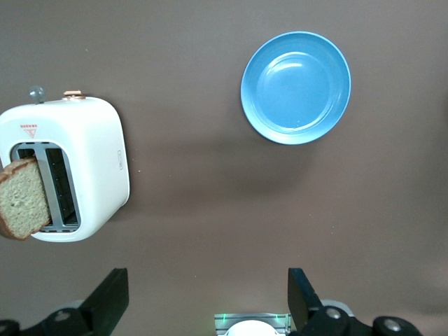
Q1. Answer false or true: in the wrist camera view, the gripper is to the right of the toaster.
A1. true

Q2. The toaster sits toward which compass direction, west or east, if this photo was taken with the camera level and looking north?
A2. west

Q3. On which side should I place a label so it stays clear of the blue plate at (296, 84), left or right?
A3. left

